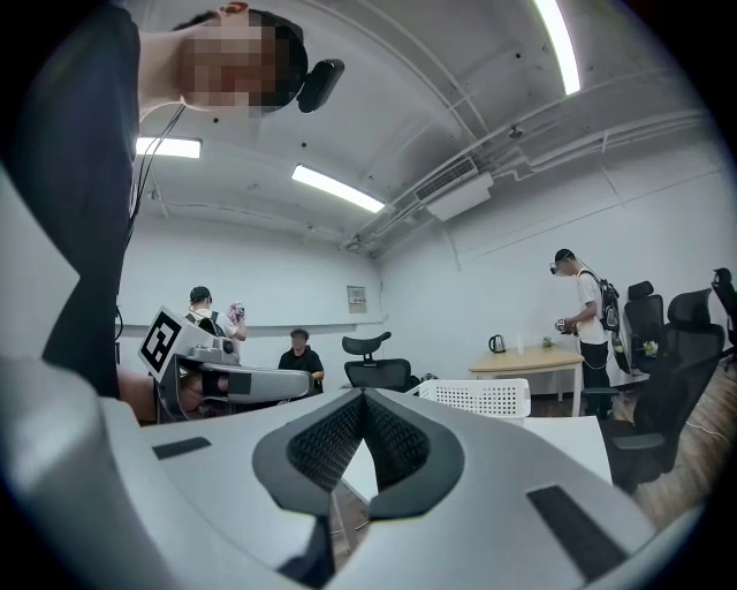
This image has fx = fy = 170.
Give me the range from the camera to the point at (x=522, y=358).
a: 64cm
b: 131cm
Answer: b
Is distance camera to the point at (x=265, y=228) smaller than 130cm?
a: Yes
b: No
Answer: b
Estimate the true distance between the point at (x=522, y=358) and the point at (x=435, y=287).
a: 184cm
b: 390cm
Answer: a
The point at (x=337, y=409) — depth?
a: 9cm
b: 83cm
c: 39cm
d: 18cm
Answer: a
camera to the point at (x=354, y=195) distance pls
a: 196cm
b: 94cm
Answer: a
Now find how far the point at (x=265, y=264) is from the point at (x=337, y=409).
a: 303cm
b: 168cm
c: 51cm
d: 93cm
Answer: a
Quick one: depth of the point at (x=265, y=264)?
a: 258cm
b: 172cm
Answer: a
